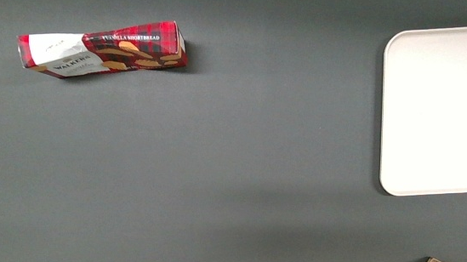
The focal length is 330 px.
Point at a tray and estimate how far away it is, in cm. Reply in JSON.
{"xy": [438, 110], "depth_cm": 54.0}
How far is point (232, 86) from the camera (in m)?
0.54
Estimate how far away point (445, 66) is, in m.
0.53
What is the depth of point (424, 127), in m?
0.55
